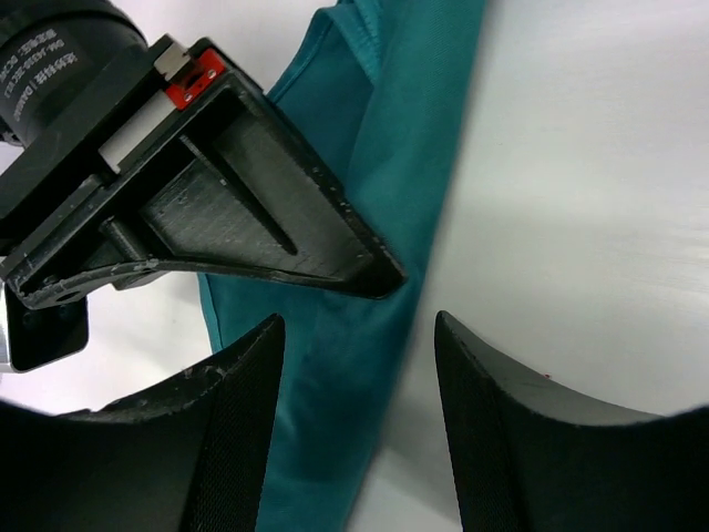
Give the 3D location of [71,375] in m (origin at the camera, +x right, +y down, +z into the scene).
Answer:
(-0.252, 0.094, 0.375)

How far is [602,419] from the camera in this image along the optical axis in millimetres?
65

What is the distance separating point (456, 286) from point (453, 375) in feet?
0.140

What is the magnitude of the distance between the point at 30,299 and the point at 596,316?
177mm

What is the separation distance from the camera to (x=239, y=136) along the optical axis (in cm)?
13.4

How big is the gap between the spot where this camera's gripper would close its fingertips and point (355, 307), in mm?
17

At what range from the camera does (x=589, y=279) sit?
12.7cm

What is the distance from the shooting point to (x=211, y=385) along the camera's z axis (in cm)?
8.9

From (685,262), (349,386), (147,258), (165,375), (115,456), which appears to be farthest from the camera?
(165,375)

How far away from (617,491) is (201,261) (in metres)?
0.126

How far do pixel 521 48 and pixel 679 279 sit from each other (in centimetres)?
9.3

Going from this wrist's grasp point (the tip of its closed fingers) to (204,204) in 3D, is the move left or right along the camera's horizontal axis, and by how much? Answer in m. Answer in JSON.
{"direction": "left", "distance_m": 0.049}

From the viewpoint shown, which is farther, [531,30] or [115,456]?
[531,30]

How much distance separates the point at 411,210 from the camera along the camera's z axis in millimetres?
157

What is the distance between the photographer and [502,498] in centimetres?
7.9

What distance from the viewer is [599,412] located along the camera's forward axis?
7.0 centimetres

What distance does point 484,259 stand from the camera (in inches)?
5.87

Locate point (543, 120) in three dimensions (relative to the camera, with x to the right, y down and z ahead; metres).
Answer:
(0.060, -0.049, 0.142)

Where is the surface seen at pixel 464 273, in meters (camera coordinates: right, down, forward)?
(0.037, 0.002, 0.153)

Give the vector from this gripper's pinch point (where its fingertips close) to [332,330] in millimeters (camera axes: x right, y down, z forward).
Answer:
(-9, 6, 21)

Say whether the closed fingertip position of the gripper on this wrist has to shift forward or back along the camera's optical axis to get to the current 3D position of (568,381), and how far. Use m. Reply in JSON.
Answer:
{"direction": "back", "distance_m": 0.022}

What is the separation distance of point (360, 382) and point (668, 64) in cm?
14.1

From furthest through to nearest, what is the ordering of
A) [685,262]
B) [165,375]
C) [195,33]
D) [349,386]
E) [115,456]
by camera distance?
[195,33], [165,375], [349,386], [685,262], [115,456]

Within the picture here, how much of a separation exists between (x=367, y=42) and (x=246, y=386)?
0.141m

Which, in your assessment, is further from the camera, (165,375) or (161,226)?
(165,375)

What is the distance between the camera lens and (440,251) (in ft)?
0.527
